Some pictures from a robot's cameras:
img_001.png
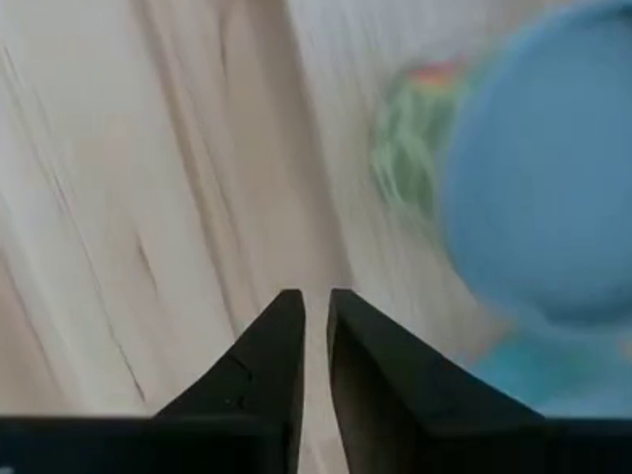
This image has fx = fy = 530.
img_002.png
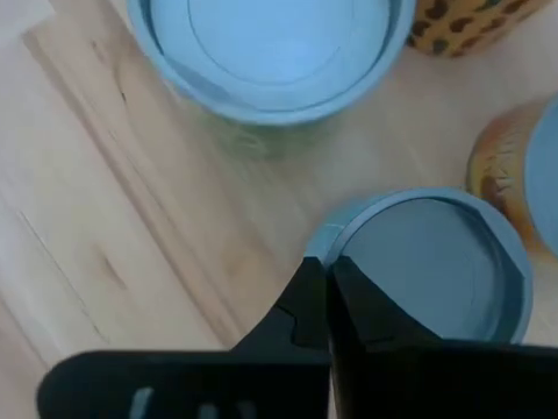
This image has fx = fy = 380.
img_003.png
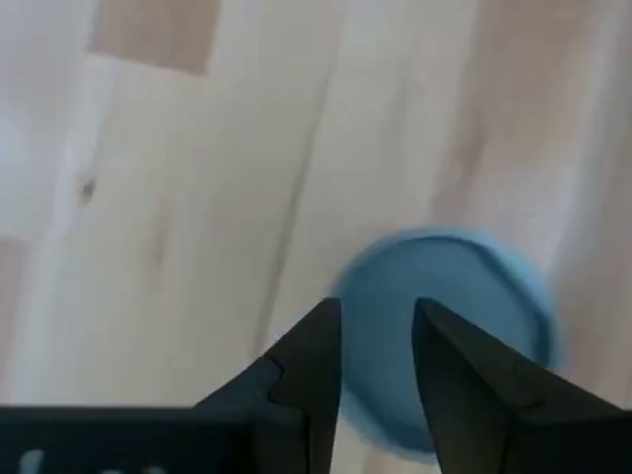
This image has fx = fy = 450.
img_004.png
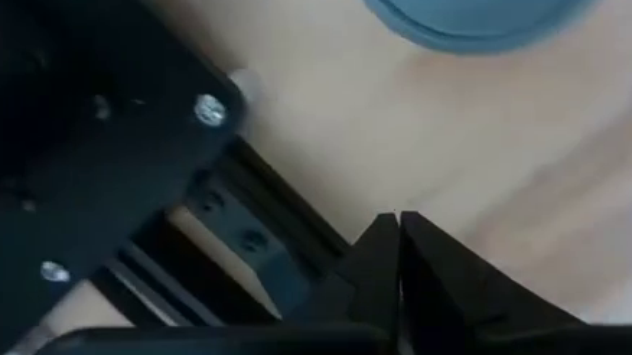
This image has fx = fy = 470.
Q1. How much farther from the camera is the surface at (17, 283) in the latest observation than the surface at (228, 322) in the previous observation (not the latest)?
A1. 49 mm.

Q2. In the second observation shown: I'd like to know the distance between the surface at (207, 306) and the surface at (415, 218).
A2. 111 mm.

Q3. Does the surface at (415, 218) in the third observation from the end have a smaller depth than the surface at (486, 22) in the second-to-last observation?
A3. Yes.

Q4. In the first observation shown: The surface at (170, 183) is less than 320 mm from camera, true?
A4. Yes.

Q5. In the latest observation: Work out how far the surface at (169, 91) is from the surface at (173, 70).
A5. 7 mm.

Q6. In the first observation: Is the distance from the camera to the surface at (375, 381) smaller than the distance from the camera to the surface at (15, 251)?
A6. Yes.

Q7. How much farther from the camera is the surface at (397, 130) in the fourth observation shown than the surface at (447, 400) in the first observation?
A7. 95 mm.

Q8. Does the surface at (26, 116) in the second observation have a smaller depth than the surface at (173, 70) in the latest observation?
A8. No.

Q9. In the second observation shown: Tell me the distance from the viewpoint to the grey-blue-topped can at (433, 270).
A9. 117 mm.

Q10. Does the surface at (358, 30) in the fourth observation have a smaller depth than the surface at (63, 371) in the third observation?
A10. Yes.

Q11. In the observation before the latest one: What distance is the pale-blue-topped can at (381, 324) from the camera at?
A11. 121 mm.

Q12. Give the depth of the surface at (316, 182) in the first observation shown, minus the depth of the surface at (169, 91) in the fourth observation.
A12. 47 mm.

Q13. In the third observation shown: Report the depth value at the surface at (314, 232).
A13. 156 mm.

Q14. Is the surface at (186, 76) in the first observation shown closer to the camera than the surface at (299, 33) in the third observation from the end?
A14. No.

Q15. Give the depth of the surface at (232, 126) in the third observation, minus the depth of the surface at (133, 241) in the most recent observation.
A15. -37 mm.

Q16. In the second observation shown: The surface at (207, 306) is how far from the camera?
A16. 183 mm.

